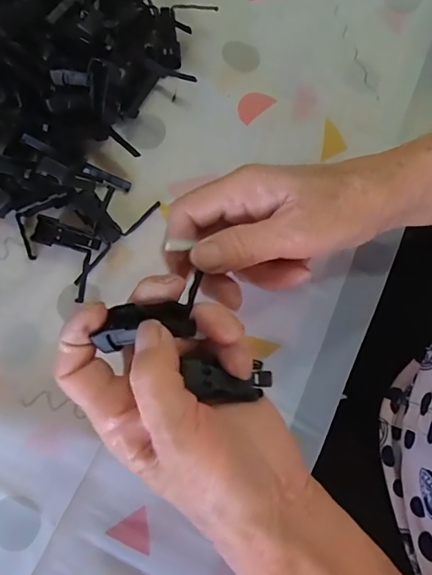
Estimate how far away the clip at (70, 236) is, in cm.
32.7
